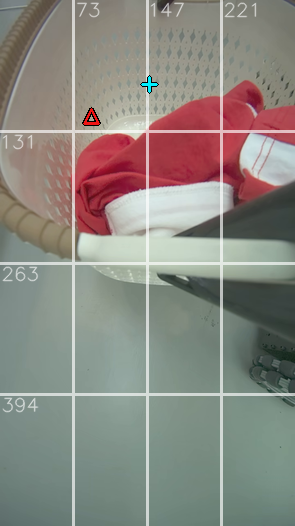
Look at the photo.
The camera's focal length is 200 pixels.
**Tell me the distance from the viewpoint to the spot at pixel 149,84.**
22.0 cm.

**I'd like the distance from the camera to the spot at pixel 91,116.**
20.7 cm.

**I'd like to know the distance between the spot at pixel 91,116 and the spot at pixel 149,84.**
7.7 cm.

